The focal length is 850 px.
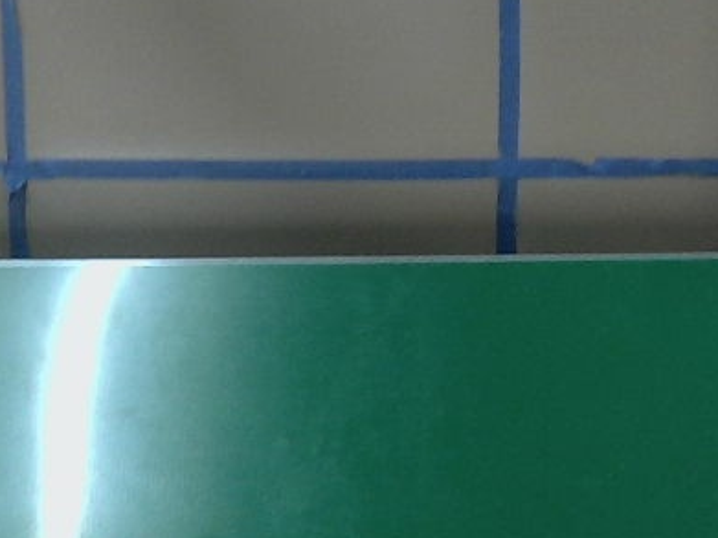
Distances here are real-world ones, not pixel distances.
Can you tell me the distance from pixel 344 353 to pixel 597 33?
196mm

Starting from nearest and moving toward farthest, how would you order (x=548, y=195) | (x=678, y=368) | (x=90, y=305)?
(x=678, y=368)
(x=90, y=305)
(x=548, y=195)

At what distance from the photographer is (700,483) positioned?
0.348m

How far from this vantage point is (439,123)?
0.419m

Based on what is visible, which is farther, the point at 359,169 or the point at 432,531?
the point at 359,169

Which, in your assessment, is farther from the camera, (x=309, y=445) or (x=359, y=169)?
(x=359, y=169)

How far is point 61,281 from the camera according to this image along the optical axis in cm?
37.0

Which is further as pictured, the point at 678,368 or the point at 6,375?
the point at 6,375

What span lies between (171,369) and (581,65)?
9.34 inches

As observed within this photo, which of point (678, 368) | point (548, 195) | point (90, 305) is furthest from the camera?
point (548, 195)

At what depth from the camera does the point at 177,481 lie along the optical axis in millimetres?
370

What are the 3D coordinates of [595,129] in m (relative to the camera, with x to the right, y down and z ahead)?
(0.114, -0.067, 0.412)

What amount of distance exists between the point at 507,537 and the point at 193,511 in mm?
136

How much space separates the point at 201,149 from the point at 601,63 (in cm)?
19.8

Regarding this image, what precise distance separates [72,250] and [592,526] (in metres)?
0.284

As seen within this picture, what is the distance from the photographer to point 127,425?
371 millimetres

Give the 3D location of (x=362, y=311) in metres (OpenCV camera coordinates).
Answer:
(0.002, 0.018, 0.359)

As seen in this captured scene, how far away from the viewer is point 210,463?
36.9cm

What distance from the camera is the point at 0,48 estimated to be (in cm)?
43.7

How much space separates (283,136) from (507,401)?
0.564ft

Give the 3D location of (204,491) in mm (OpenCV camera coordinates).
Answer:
(-67, 96, 369)

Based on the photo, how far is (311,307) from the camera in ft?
1.184

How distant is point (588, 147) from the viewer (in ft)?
1.353
